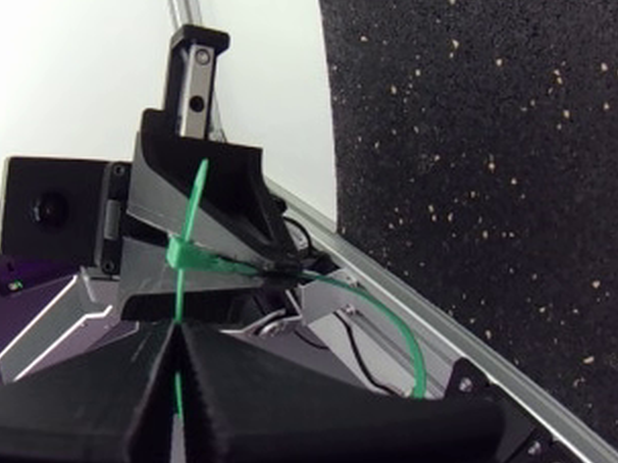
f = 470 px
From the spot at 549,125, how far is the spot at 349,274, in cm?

28.9 cm

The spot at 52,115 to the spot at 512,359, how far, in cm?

72.2 cm

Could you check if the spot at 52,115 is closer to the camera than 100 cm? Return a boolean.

true

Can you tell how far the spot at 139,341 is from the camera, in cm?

7.8 cm

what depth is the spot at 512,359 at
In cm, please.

36.5 cm

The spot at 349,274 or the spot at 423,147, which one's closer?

the spot at 423,147

